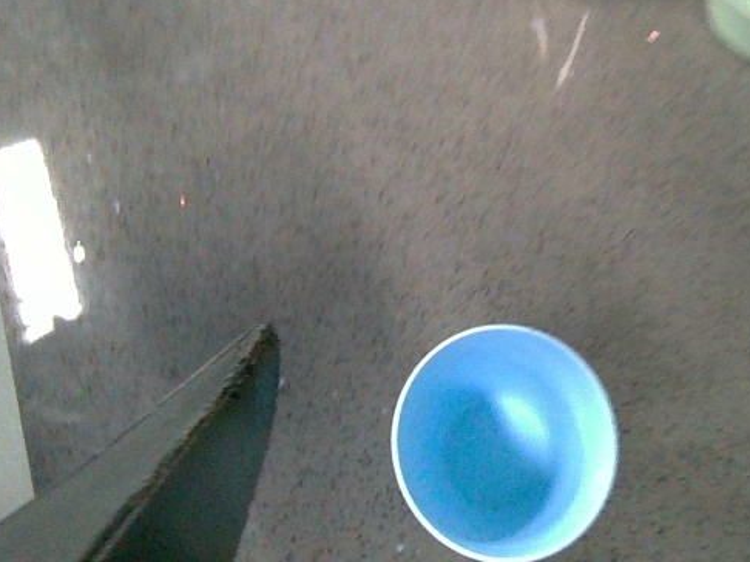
What's the approach-axis offset to the cups at (505,442) from the fingertips, in m? Roughly is fine.
0.12 metres.
Along the hand's up/down axis, how far is the cups at (505,442) from the gripper's pointing line, in m? Roughly is fine.
0.18 metres down.
